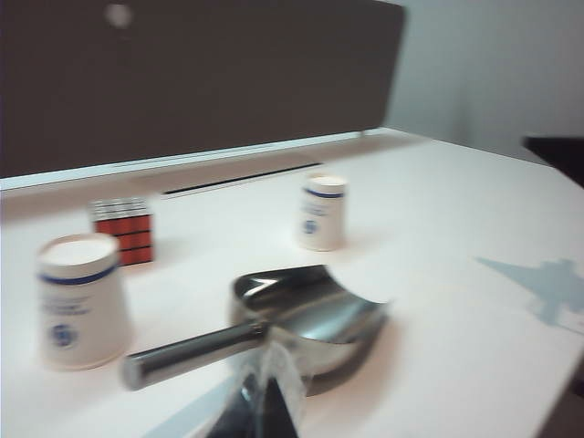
- Can the camera see the shiny metal scoop right now? (Y/N)
- Y
